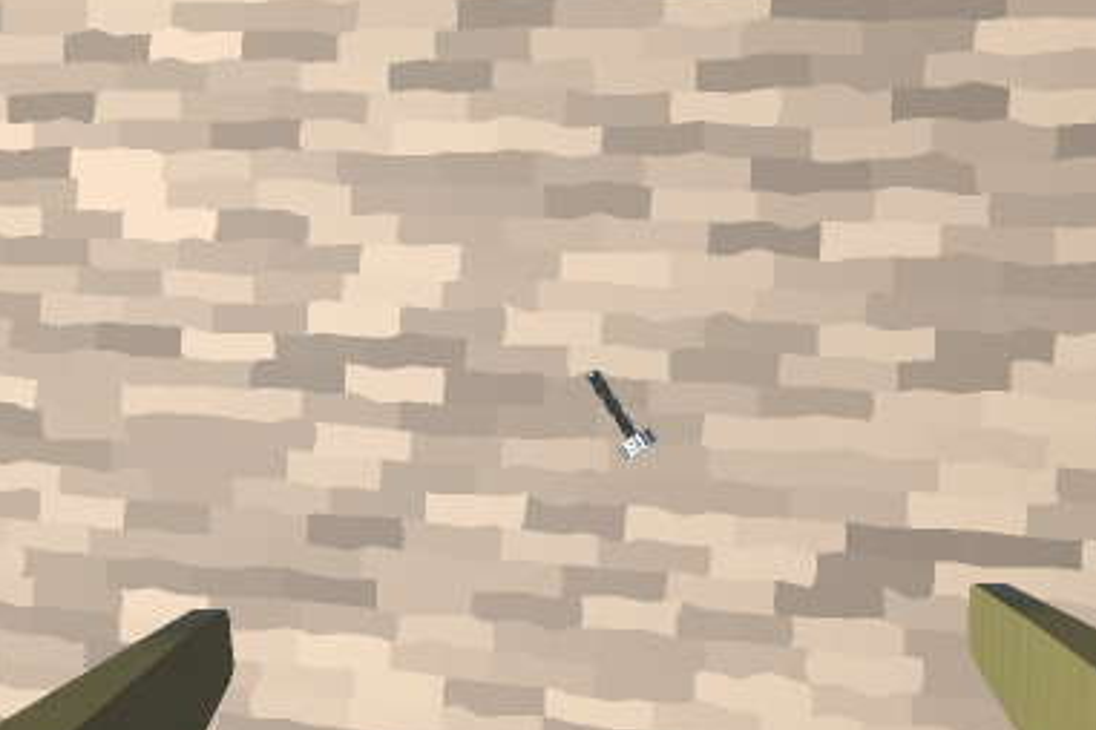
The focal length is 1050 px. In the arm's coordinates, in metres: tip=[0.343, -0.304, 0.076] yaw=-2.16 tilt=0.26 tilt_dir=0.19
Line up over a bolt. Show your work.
Bolt: at (619, 418)
Where the gripper would land: (691, 497)
Gap right in the image ~ -0.017 m
Gap up in the image ~ 0.021 m
Image right, in the arm's axes = (cos(yaw), sin(yaw)) = (cos(-2.16), sin(-2.16)) = (-0.556, -0.831)
Image up, in the arm's axes = (-sin(yaw), cos(yaw)) = (0.831, -0.556)
Move = gap right * image right + gap up * image up = -0.017 * (-0.556, -0.831) + 0.021 * (0.831, -0.556) = (0.027, 0.002) m
New position = tip + move = (0.343, -0.304) + (0.027, 0.002) = (0.370, -0.302) m
Distance to move = sqrt(0.027**2 + 0.002**2) = 0.027 m
Lined up already (within 0.02 m)? 0.027 >= 0.02, so no
